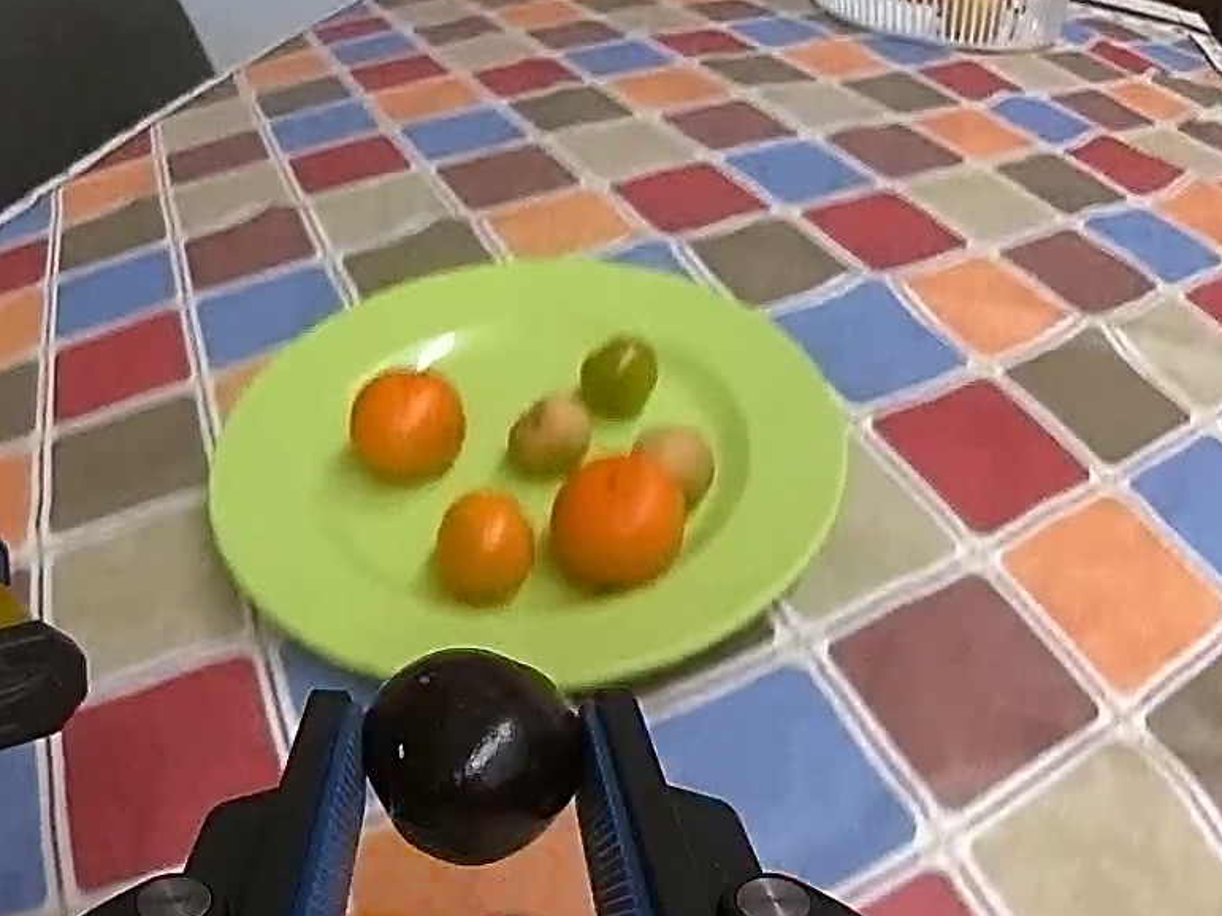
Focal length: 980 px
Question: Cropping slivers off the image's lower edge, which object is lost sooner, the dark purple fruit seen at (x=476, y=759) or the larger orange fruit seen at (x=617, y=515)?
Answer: the dark purple fruit

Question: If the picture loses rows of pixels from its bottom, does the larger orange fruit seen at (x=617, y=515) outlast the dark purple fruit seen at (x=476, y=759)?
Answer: yes

